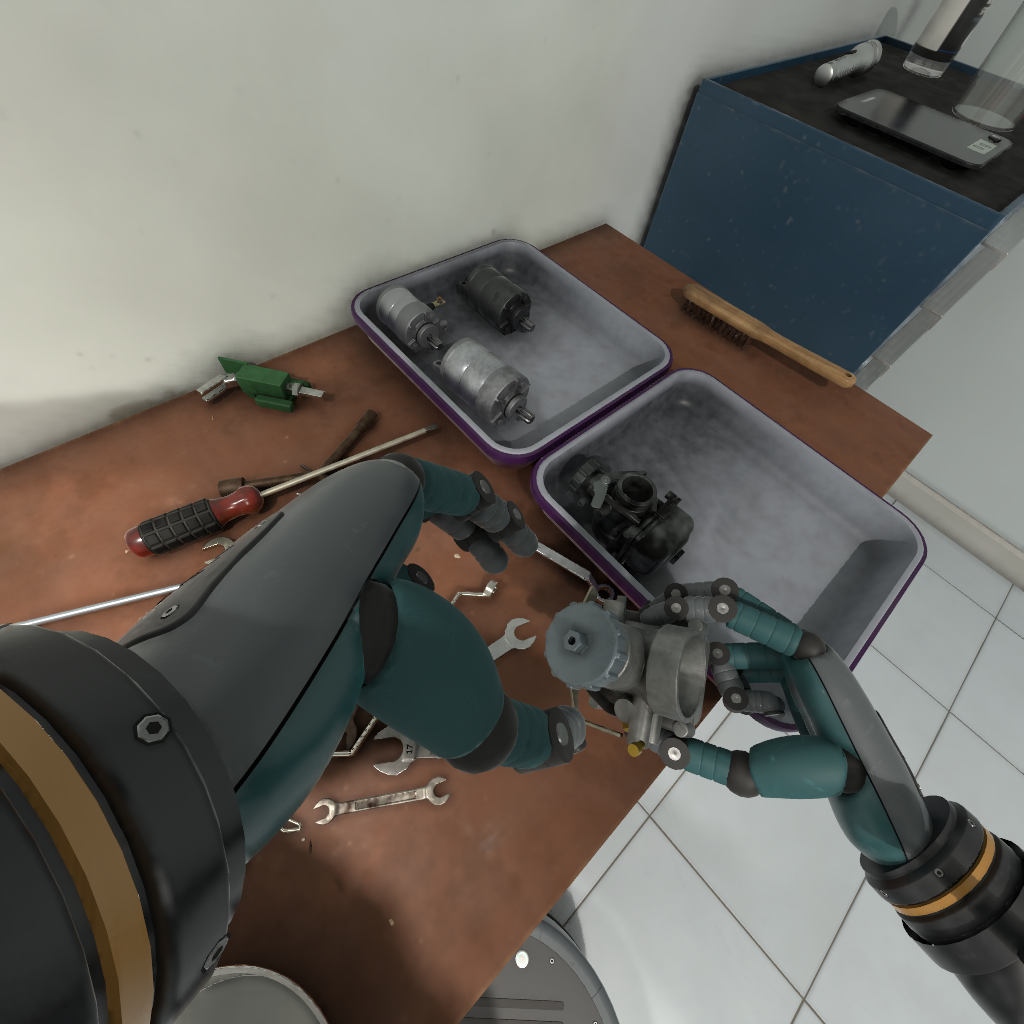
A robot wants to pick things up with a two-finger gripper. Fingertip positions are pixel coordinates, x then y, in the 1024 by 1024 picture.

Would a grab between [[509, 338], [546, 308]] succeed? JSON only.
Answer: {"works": false, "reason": "slips"}

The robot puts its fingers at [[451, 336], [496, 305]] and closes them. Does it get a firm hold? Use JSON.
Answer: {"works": false, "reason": "finger_hits_object"}

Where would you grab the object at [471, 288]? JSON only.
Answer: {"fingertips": [[483, 319], [537, 310]]}

